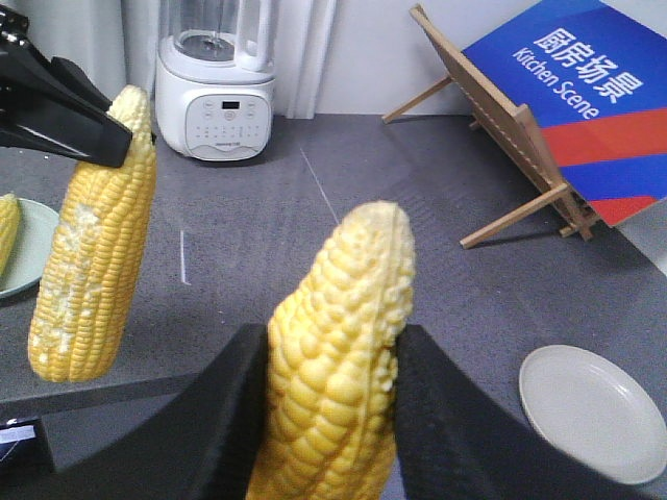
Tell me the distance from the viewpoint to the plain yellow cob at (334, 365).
Close to 10.3cm.

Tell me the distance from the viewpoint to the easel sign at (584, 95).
Close to 92.3cm.

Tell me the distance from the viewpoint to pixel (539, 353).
Close to 71.3cm.

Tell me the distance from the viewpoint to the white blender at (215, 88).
Close to 84.2cm.

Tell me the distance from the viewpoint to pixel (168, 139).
Close to 92.2cm.

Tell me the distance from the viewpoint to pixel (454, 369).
Close to 9.5cm.

